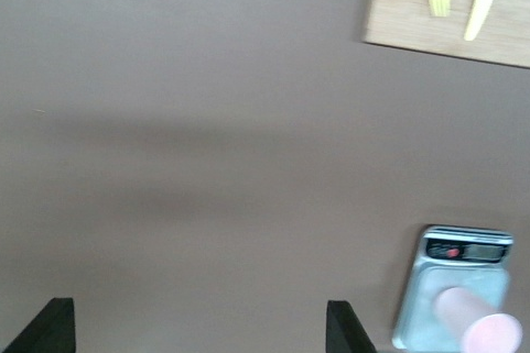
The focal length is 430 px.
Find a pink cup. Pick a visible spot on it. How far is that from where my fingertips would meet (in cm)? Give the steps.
Where the fingertips would meet: pixel (202, 309), depth ≈ 16.4 cm
Pink cup: pixel (488, 335), depth ≈ 54.5 cm
Ahead = object depth - fingertip depth = 54.5 - 16.4 = 38.1 cm
Right of the fingertips ≈ 34.4 cm
Down from the fingertips ≈ 17.9 cm
Total distance = √(ahead² + right² + down²) = √(38.1² + 34.4² + 17.9²) = 54.4 cm
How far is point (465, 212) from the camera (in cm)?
63.8
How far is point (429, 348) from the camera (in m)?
0.657
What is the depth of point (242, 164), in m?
0.566
